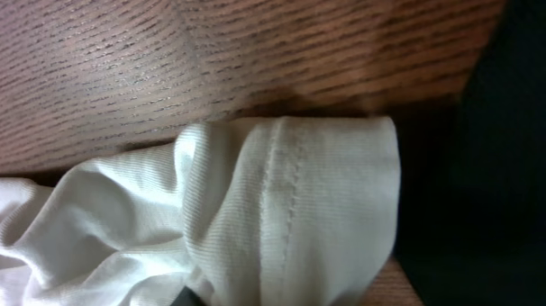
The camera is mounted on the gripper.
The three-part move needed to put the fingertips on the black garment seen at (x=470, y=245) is 5.4 centimetres right, 2.1 centimetres up and 1.5 centimetres back.
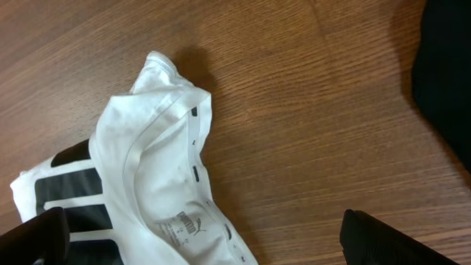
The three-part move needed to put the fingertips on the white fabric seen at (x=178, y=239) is 2.6 centimetres left, 11.2 centimetres down and 9.7 centimetres forward.
